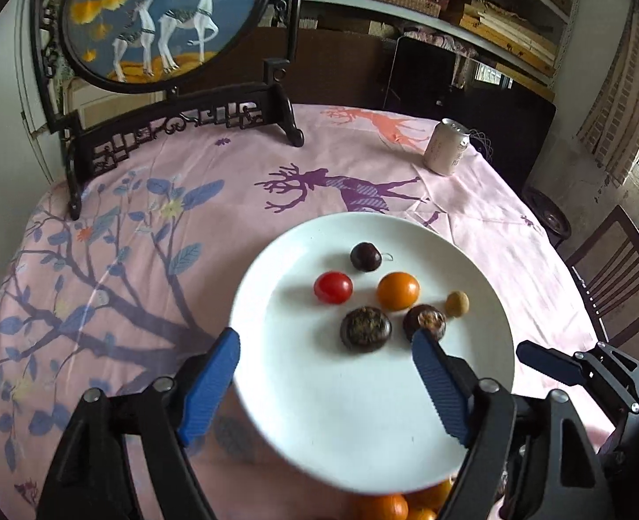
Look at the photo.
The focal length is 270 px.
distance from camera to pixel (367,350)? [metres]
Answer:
0.205
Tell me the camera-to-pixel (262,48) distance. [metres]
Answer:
0.795
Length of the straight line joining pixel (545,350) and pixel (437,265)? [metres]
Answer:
0.158
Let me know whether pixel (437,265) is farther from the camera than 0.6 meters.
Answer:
no
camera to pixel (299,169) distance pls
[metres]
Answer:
0.369
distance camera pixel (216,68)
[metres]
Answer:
0.824
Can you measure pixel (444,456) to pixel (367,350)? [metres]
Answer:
0.112
